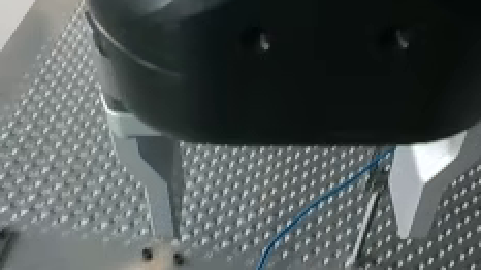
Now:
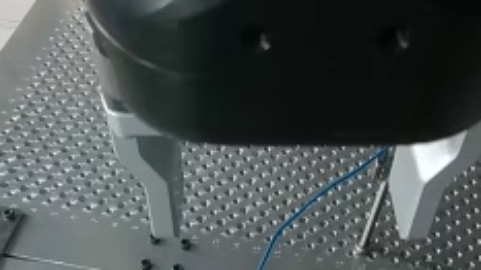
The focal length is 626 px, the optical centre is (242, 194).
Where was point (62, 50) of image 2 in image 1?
[50, 68]
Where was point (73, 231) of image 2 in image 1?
[65, 248]
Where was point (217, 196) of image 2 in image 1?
[209, 209]
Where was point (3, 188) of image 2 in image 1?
out of view
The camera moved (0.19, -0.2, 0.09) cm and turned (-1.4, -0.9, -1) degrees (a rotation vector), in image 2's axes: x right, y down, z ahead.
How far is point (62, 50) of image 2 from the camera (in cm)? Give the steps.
Match in image 1: (50, 68)
Lens distortion: small
Without the rotation = (50, 68) rotated by (1.4, 0.9, 1) degrees = (62, 49)
Parallax in y = 49 − 50 = -1 px, too small to triangulate
Depth by eye ≈ 77.5 cm
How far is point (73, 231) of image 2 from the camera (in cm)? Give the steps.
Match in image 1: (65, 248)
Lens distortion: small
Without the rotation = (65, 248) rotated by (1.4, 0.9, 1) degrees = (75, 229)
Parallax in x = 75 − 73 = 2 px, too small to triangulate
Depth by eye ≈ 59.6 cm
